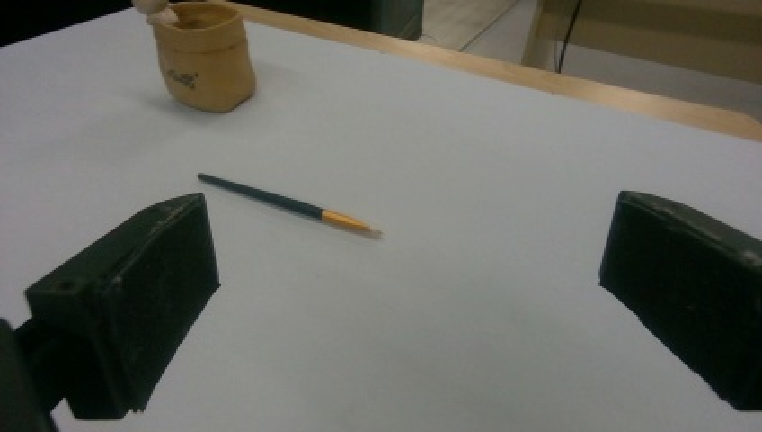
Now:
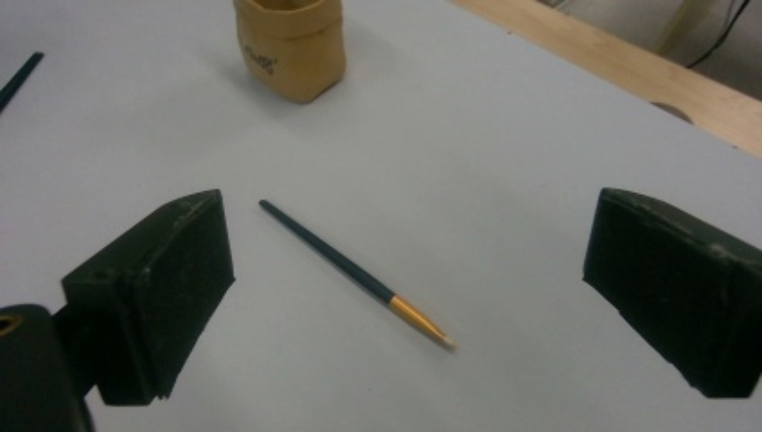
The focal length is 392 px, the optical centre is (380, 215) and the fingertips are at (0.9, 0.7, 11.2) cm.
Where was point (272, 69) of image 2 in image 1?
[193, 83]
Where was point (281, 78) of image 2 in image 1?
[202, 90]
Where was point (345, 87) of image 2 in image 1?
[258, 100]
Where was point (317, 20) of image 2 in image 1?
[227, 37]
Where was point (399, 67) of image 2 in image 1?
[301, 83]
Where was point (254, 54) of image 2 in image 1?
[176, 75]
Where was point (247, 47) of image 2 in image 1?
[168, 71]
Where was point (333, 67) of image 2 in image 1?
[245, 80]
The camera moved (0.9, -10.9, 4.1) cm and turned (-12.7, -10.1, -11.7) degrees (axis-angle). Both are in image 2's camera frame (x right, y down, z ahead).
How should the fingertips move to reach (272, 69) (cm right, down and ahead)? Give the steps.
Same point in image 1: (193, 83)
Lens distortion: small
Without the rotation = (193, 83) rotated by (12.7, 10.1, 11.7) degrees = (296, -42)
Shift in y = -42 - 69 = -111 px
Pixels from centre = -42 - 215 = -257 px
Depth = (focal length · move down - pixels from centre · move ahead) / shift = (392 · (-10.9) - (-257) · 4.1) / (-111) = (-4272.8 - (-1053.7)) / (-111) = -3219.1 / (-111) = 29.0 cm
Right of the camera = (x - centre x) · depth / focal length = (272 - 380) · 29.0 / 392 = -8.0 cm
Down from the camera = (y - centre y) · depth / focal length = (69 - 215) · 29.0 / 392 = -10.8 cm
Offset = (right, down, depth) - fingertips = (-8.0, -10.8, 29.0) - (0.9, 0.7, 11.2) = (-8.9, -11.5, 17.8) cm
Would the fingertips close on that exact spot? no
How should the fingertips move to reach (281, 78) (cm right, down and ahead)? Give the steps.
Same point in image 1: (202, 90)
Lens distortion: small
Without the rotation = (202, 90) rotated by (12.7, 10.1, 11.7) degrees = (304, -33)
Shift in y = -33 - 78 = -111 px
Pixels from centre = -33 - 215 = -248 px
Depth = (focal length · move down - pixels from centre · move ahead) / shift = (392 · (-10.9) - (-248) · 4.1) / (-111) = (-4272.8 - (-1016.8)) / (-111) = -3256 / (-111) = 29.3 cm
Right of the camera = (x - centre x) · depth / focal length = (281 - 380) · 29.3 / 392 = -7.4 cm
Down from the camera = (y - centre y) · depth / focal length = (78 - 215) · 29.3 / 392 = -10.2 cm
Offset = (right, down, depth) - fingertips = (-7.4, -10.2, 29.3) - (0.9, 0.7, 11.2) = (-8.3, -10.9, 18.1) cm
Would the fingertips close on that exact spot? no
